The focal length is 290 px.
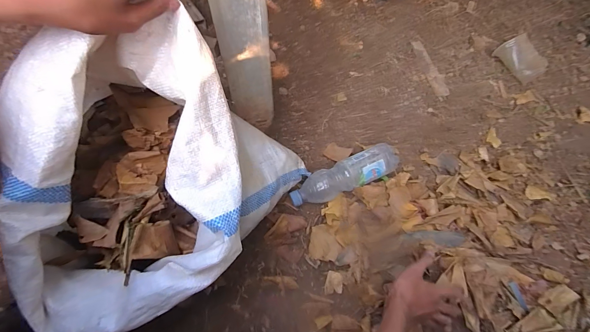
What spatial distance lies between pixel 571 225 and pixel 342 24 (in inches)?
28.70

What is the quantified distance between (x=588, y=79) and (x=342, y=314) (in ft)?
2.981

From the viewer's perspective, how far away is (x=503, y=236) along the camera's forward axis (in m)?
0.553

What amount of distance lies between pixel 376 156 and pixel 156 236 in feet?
1.367

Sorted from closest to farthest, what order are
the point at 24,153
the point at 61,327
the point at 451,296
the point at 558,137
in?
the point at 24,153
the point at 61,327
the point at 451,296
the point at 558,137

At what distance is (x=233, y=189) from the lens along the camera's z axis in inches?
13.40

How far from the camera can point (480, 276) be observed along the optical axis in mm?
515

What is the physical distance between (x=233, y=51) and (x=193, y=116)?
15.8 cm

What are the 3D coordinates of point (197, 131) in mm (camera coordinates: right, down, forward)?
(-107, -38, 319)

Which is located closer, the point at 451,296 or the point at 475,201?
the point at 451,296

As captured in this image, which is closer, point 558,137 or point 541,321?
point 541,321

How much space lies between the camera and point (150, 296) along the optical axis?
14.28 inches

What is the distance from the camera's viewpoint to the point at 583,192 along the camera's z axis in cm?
61.5

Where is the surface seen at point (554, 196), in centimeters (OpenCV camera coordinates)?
(54.3, 6.4, 60.3)

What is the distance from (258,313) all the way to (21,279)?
0.330 metres

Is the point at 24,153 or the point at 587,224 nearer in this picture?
the point at 24,153

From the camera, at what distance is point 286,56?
0.793 metres

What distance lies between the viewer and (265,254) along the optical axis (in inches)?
21.90

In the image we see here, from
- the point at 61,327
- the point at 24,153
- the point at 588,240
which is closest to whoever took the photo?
the point at 24,153

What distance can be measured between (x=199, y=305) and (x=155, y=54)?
0.407 meters

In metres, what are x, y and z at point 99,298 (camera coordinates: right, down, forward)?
(-0.259, 0.175, 0.382)

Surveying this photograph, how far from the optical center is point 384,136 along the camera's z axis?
0.697 metres

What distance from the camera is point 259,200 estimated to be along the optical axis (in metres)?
0.477
